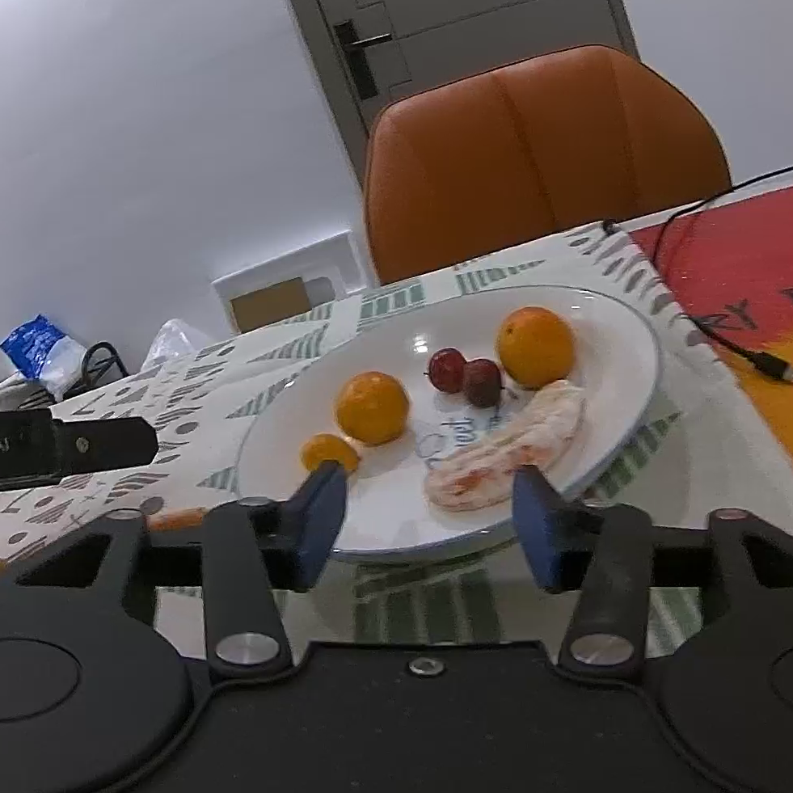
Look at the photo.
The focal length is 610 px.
how wide the yellow fruit @ (370, 408) is?

~0.037 meters.

Which is farther from the spot the photo was taken from, the white plate or the small orange @ (537, 342)?

The small orange.

